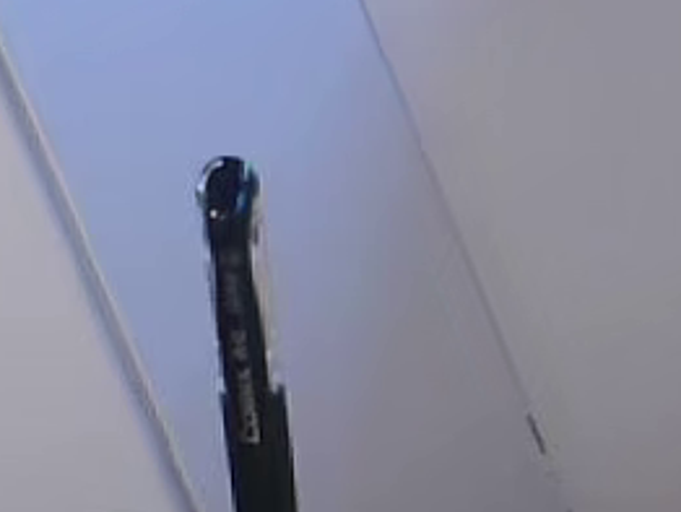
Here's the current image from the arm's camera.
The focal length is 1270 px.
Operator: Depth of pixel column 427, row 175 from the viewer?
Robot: Approximately 1.61 m.
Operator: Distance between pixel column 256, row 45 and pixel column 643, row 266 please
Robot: Approximately 0.54 m.
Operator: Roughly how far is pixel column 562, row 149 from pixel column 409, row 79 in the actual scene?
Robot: Approximately 0.21 m.
